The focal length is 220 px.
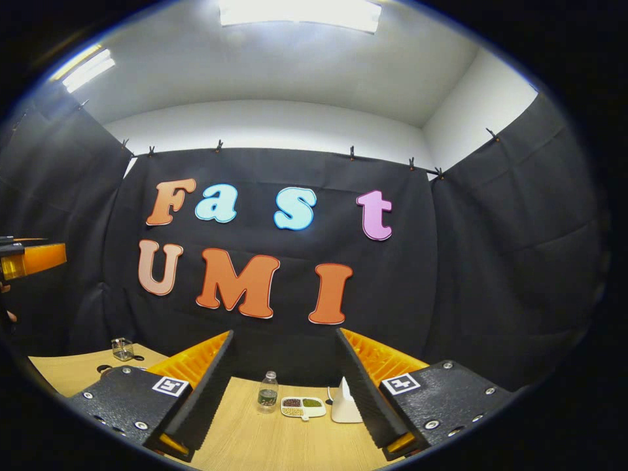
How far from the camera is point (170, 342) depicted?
1.980 ft

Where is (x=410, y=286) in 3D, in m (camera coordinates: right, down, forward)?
(0.401, 0.228, 0.768)

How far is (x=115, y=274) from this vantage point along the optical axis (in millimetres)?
641

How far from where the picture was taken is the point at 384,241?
31.49 inches

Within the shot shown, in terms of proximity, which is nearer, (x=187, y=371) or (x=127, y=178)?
(x=187, y=371)

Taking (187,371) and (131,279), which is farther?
(131,279)

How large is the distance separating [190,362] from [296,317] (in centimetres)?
66.9

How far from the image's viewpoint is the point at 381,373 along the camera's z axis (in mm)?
81

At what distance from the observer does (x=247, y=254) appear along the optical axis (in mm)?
718

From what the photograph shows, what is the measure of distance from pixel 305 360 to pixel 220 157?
1050 mm

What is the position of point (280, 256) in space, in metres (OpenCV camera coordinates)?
(-0.117, 0.086, 0.733)

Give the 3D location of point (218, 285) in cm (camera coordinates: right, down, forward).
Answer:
(-34.0, 20.7, 67.6)

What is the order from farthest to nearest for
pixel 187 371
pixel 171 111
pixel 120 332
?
1. pixel 171 111
2. pixel 120 332
3. pixel 187 371

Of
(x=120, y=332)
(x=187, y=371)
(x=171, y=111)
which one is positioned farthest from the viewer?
(x=171, y=111)

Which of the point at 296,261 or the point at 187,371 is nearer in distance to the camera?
the point at 187,371

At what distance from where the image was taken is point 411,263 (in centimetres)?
79.0

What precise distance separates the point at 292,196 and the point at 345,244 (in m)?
0.293

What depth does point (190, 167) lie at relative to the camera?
2.622 feet

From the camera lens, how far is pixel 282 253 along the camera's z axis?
0.736m

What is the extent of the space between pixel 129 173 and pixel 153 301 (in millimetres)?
759

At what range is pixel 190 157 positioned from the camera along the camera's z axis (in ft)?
2.656

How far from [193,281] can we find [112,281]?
517mm

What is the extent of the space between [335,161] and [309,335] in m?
0.816
